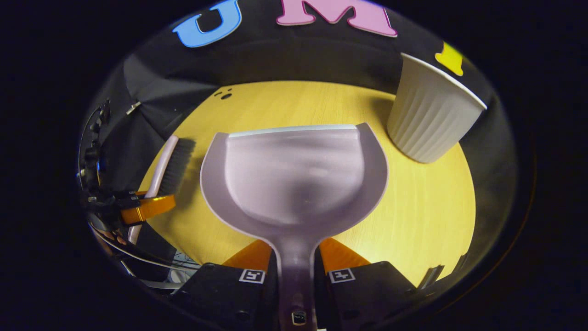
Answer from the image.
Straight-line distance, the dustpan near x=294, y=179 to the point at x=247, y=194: 5.8 centimeters.
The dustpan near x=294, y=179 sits 16.7 centimeters from the camera.
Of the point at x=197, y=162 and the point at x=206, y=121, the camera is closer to the point at x=197, y=162.
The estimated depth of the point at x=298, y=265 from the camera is 9.0 centimeters.
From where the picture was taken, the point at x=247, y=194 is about 16.2 centimeters away.
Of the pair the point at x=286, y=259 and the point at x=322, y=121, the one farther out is the point at x=322, y=121.
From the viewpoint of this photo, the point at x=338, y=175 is 16.3 centimeters away.
